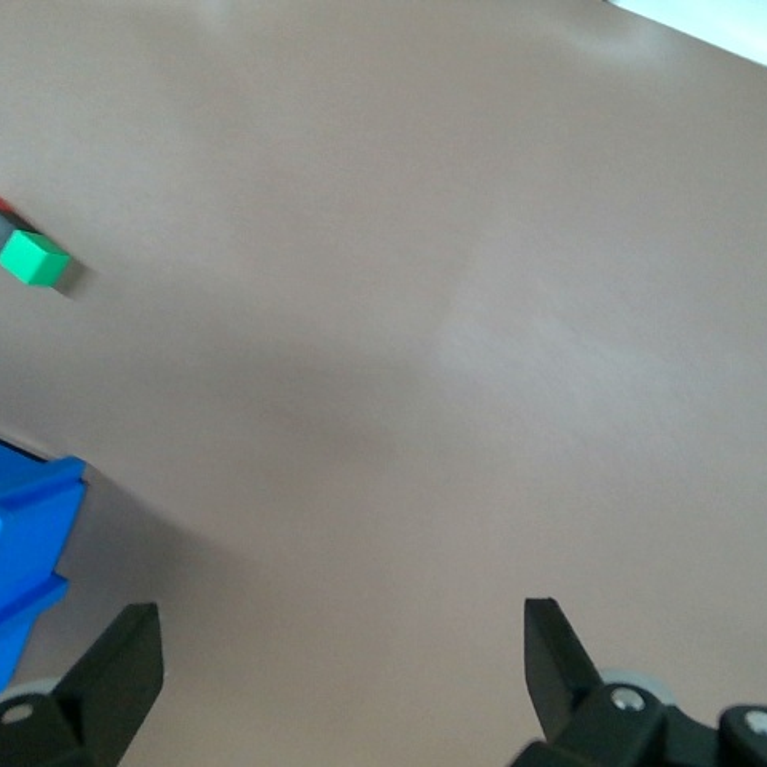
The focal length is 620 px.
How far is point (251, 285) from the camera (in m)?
0.558
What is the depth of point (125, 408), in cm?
57.6
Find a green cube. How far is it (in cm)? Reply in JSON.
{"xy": [31, 254], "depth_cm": 53.4}
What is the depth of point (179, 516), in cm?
57.7
